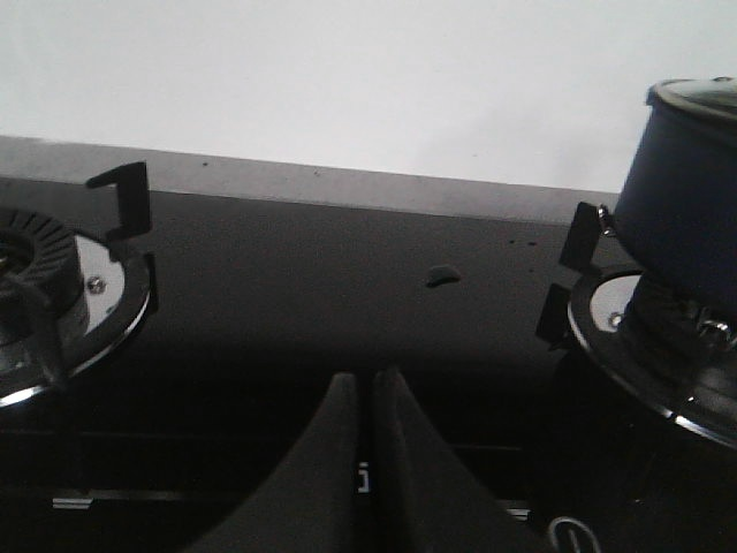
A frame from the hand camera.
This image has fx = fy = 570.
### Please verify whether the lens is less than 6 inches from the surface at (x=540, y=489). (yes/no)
No

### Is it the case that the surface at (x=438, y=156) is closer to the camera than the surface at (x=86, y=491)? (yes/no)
No

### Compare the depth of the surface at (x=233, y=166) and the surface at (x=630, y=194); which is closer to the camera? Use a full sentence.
In the depth comparison of the surface at (x=233, y=166) and the surface at (x=630, y=194), the closer one is the surface at (x=630, y=194).

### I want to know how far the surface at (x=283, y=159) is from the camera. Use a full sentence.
In camera coordinates, the surface at (x=283, y=159) has a depth of 21.4 inches.

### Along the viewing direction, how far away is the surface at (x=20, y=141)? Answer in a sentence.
The distance between the camera and the surface at (x=20, y=141) comes out to 19.8 inches.

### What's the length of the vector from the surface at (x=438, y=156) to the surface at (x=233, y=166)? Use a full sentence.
distance from the surface at (x=438, y=156) to the surface at (x=233, y=166) is roughly 7.7 inches

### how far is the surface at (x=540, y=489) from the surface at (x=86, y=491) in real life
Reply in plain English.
Straight-line distance, the surface at (x=86, y=491) to the surface at (x=540, y=489): 7.4 inches.

